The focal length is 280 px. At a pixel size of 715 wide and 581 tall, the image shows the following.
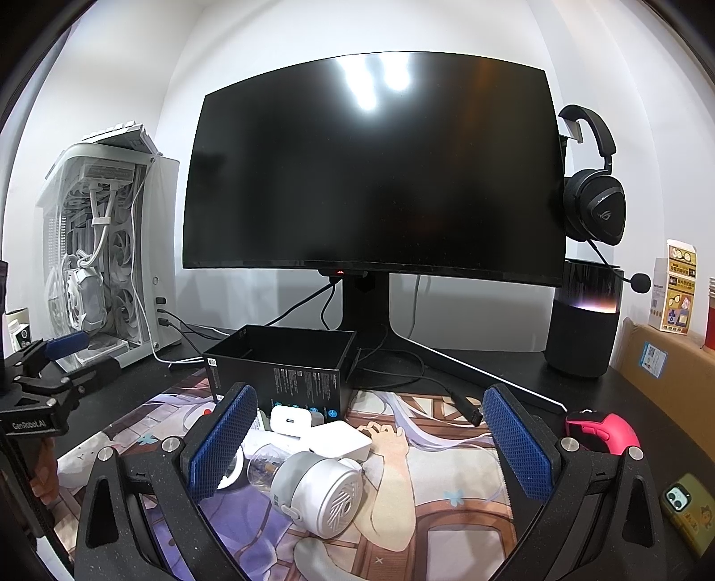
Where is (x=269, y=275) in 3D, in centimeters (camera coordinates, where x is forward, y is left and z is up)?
(74.3, 29.1, 9.8)

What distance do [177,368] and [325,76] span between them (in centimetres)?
53.7

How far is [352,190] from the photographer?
333 millimetres

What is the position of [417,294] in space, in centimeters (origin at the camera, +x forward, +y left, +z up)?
(66.6, -11.5, 3.8)

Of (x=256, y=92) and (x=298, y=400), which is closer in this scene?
(x=298, y=400)

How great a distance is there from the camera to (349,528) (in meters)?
0.155

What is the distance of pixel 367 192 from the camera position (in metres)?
0.330

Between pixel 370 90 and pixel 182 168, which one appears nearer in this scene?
pixel 370 90

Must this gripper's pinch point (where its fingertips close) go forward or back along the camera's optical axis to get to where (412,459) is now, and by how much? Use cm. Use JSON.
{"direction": "forward", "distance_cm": 10.6}

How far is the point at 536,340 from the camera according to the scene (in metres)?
0.637

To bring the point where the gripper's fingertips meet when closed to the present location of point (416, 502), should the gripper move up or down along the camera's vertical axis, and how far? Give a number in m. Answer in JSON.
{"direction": "down", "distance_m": 0.121}

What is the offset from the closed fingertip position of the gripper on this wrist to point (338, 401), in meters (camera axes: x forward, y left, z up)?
(0.148, 0.035, -0.060)

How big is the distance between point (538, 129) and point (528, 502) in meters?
0.439

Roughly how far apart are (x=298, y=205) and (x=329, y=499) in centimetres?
34.4

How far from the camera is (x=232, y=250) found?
0.382 metres

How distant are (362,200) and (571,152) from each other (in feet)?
2.229

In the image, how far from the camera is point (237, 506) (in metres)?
0.159

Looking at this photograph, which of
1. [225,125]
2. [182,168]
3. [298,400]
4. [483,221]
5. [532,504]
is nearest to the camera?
[532,504]

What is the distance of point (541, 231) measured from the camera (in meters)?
0.298

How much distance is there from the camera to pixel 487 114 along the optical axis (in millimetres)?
276

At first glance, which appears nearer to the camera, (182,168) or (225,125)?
(225,125)

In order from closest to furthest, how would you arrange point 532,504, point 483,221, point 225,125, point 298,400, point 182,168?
point 532,504 < point 298,400 < point 483,221 < point 225,125 < point 182,168

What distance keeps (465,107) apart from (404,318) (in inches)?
19.44

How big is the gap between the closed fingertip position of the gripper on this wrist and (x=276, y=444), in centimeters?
15.1

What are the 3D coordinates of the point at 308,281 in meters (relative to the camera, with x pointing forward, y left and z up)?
(0.726, 0.169, 0.076)

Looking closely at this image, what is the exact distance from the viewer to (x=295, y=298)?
2.437 ft

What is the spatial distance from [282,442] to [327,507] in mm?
106
